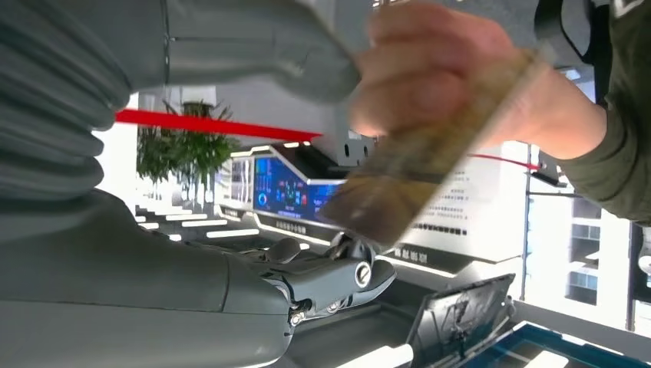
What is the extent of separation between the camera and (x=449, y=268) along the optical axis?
5384mm

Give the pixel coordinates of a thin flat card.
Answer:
(418,152)

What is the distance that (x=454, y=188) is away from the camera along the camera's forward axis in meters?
5.344

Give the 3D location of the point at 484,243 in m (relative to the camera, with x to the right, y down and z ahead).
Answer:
(2.431, 0.845, 5.003)

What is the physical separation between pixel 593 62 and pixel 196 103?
2.541 meters

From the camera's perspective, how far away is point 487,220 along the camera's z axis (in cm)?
497.3

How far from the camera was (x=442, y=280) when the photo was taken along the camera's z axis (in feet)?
17.916

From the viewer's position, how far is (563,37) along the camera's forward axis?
78.1cm

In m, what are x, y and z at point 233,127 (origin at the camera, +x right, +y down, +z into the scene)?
(-0.342, -0.227, 1.242)

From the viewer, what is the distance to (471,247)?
202.24 inches

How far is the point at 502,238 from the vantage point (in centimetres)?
494.4

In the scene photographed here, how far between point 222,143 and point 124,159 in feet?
2.367

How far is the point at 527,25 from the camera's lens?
2124mm

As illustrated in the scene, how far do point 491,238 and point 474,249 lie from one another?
31.0cm

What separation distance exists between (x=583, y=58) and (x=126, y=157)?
8.491 ft
